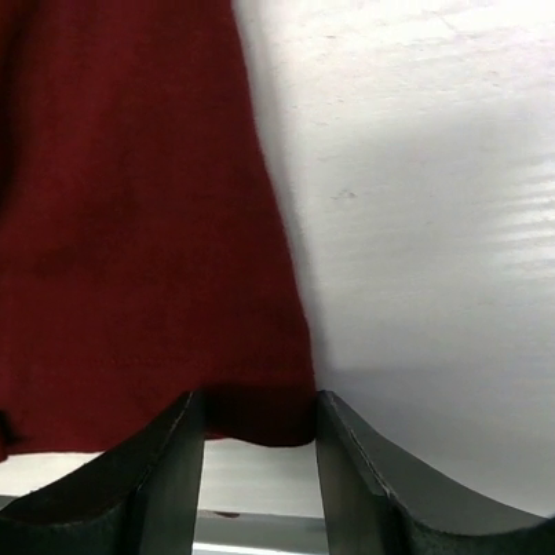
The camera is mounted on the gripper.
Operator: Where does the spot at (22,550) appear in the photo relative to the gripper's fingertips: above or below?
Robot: below
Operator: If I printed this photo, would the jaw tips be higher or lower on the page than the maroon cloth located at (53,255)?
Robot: lower
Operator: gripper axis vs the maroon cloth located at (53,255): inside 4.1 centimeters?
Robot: no
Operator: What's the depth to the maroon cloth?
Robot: ~14.8 centimeters
